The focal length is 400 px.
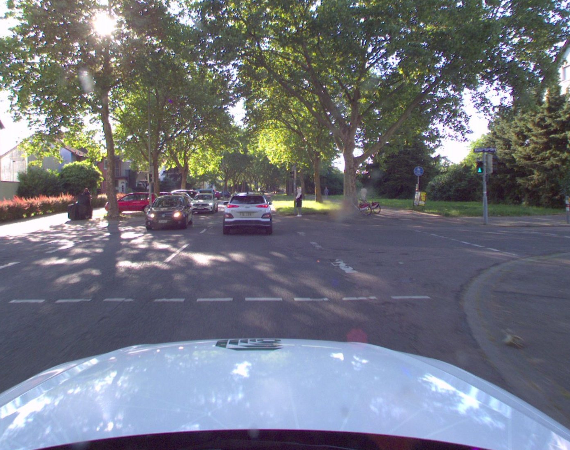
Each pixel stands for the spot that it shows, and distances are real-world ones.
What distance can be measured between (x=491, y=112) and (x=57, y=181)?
35.3 metres

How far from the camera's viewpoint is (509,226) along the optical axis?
18.5 meters

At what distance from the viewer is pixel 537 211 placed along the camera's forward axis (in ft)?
88.0

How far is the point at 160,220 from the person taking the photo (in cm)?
1611

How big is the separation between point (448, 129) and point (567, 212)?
7833mm

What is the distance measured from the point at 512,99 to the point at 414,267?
1790 cm

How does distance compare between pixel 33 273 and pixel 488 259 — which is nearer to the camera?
pixel 33 273

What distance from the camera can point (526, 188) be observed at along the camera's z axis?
31.4 metres

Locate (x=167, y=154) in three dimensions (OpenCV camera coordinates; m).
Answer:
(-13.58, -7.97, 43.69)

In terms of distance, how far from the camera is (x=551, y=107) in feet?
96.6

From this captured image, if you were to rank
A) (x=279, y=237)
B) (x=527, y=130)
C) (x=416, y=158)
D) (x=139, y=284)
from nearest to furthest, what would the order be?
(x=139, y=284) → (x=279, y=237) → (x=527, y=130) → (x=416, y=158)

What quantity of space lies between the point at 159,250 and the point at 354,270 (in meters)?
5.40

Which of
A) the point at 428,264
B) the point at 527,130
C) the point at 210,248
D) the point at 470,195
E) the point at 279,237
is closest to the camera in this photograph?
the point at 428,264

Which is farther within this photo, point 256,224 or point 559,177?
point 559,177

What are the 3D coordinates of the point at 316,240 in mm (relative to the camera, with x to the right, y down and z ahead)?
(882, 446, 12777)

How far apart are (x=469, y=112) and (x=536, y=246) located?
2013 centimetres

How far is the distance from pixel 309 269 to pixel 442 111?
2113cm

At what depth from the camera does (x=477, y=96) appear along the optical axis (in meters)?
25.7

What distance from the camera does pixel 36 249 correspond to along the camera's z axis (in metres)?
11.1

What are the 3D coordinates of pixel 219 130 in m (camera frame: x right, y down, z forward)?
(-7.05, -9.80, 40.48)

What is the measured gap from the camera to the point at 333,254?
32.8ft

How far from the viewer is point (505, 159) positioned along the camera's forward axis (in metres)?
33.5

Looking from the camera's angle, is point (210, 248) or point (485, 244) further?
point (485, 244)
